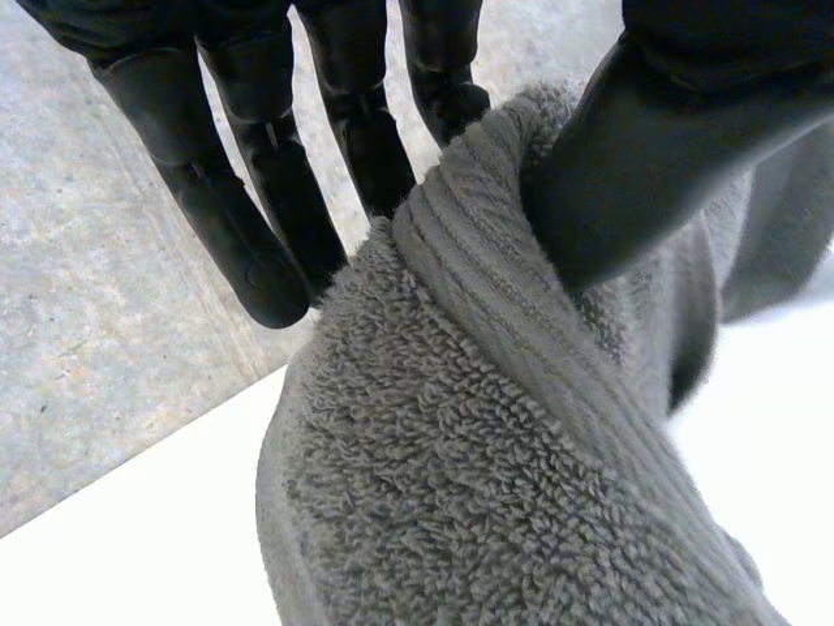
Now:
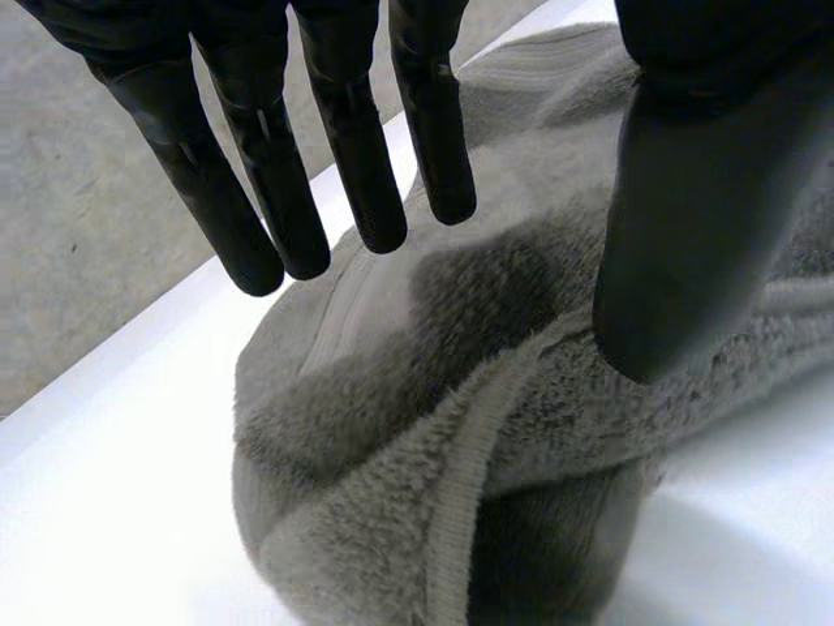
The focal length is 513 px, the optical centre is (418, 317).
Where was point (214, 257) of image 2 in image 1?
[187, 427]
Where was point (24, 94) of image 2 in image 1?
[36, 262]
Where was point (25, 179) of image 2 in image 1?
[12, 338]
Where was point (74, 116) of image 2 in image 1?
[79, 283]
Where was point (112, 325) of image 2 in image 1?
[62, 492]
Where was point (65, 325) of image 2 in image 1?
[10, 490]
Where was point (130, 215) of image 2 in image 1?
[110, 379]
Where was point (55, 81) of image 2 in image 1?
[69, 251]
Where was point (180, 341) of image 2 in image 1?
[121, 536]
